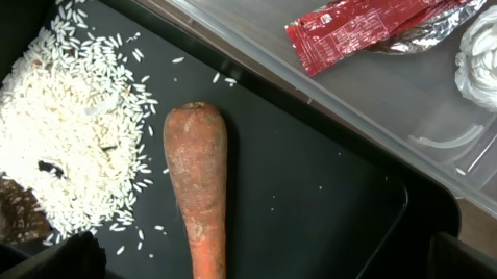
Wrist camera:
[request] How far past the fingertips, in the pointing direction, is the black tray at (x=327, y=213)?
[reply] 9.9 centimetres.
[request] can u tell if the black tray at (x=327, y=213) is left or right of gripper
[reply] Right.
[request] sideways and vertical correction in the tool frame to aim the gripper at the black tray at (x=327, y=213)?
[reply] 4.0 centimetres right / 7.0 centimetres down.
